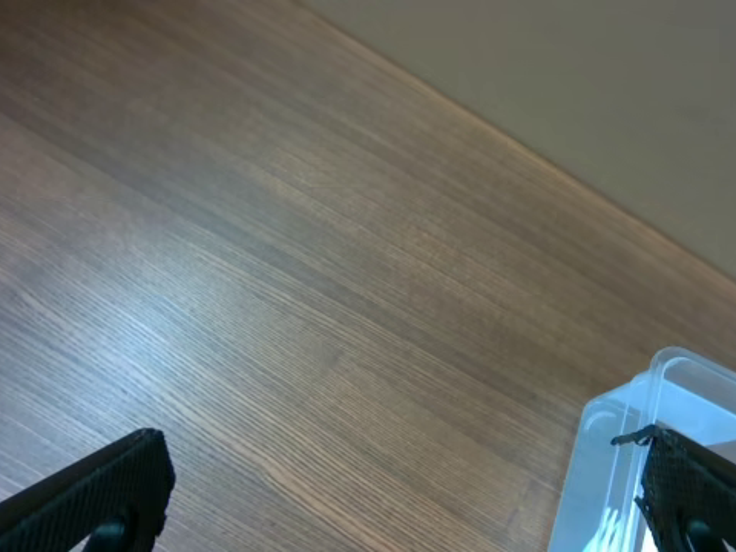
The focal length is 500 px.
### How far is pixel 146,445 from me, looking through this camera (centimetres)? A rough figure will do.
Estimated at 9 centimetres.

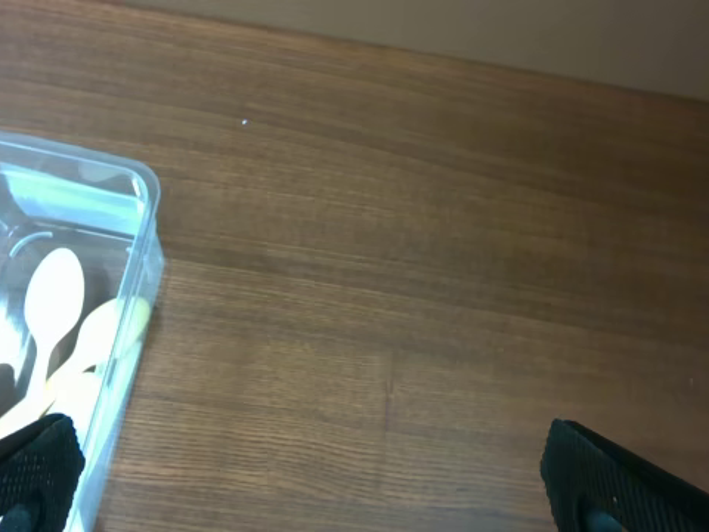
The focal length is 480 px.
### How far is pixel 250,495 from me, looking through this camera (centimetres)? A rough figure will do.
Estimated at 30 centimetres.

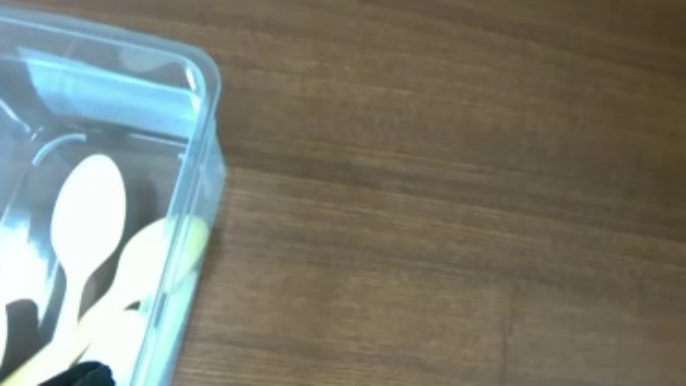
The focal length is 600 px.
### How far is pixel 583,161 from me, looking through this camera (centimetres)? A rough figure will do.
Estimated at 37 centimetres.

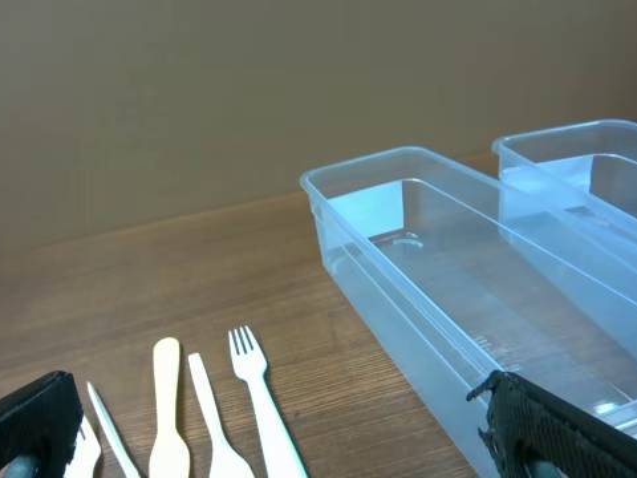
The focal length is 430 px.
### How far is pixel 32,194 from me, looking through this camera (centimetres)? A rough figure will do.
Estimated at 54 centimetres.

